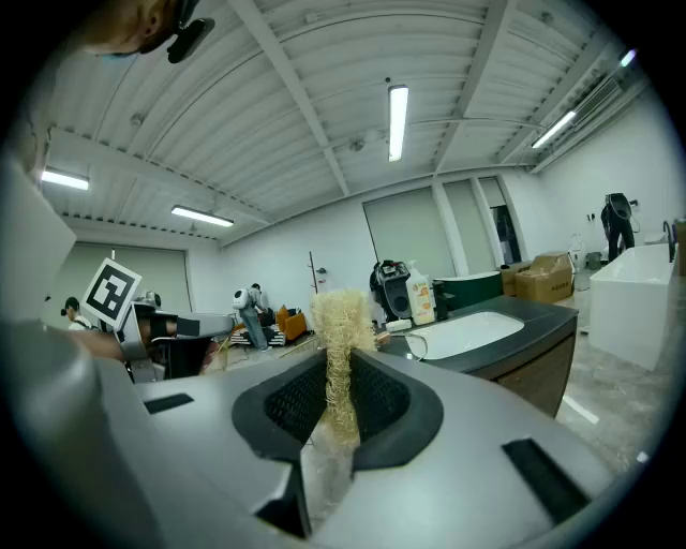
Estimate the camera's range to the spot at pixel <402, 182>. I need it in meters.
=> 3.163 meters
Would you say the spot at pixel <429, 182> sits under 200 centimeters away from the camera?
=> No
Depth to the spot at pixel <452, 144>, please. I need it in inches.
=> 76.2 inches
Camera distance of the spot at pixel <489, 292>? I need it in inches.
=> 82.8 inches
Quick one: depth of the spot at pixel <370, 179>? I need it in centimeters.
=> 309.1 centimeters
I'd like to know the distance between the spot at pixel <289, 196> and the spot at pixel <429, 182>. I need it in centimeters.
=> 298.9 centimeters
